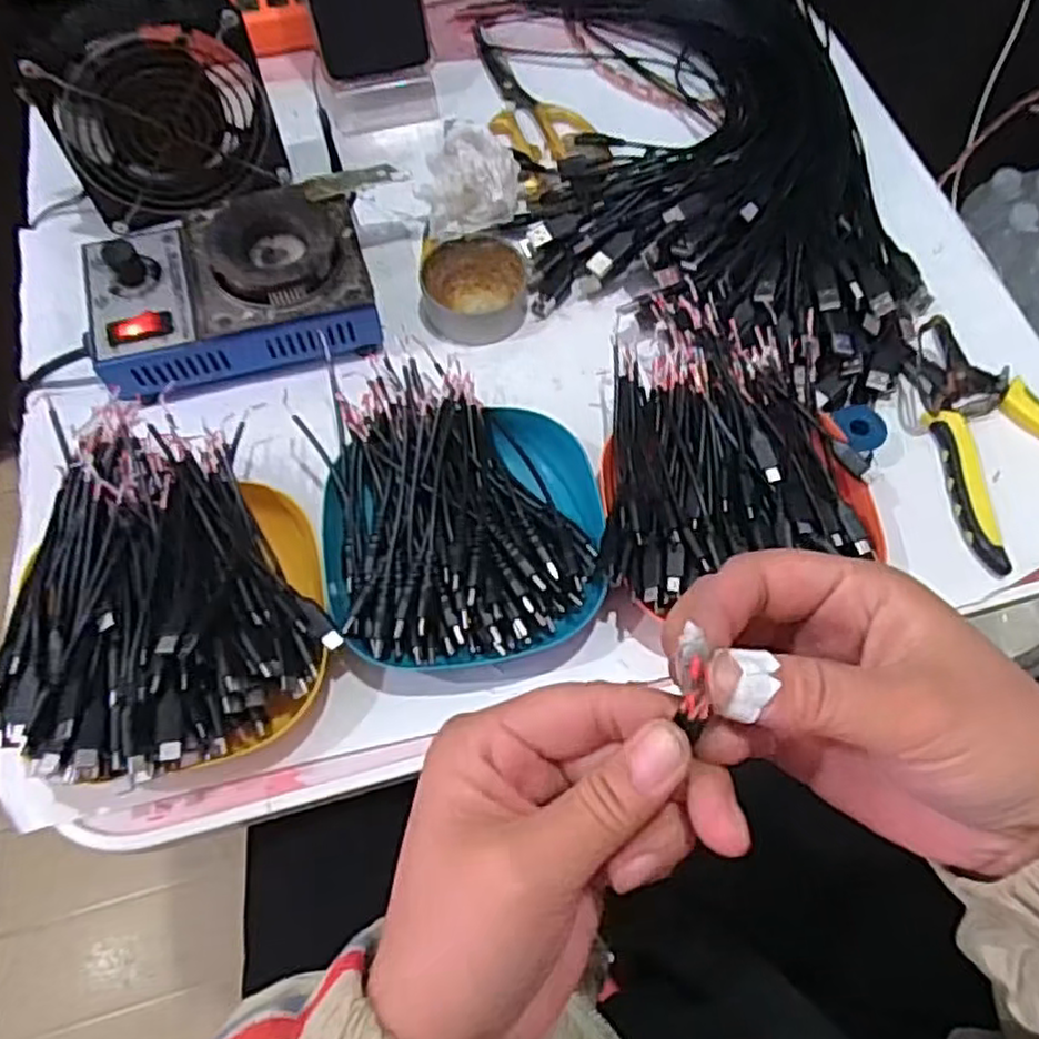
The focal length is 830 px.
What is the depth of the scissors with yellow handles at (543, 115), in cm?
59.2
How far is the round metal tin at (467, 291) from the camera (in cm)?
50.4
